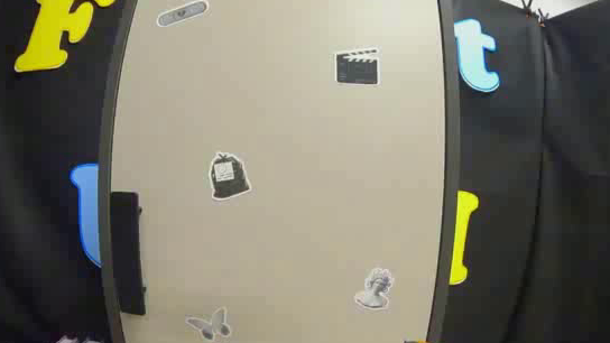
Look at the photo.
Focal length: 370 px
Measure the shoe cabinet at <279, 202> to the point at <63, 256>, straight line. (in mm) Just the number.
768
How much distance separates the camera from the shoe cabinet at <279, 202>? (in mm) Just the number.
364
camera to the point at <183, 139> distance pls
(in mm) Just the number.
363
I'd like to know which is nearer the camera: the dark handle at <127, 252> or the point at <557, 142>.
dark handle at <127, 252>
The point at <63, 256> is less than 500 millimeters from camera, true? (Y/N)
N.
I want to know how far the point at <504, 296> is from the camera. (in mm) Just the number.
863
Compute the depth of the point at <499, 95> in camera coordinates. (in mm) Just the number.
972
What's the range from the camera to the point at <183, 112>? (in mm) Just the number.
363
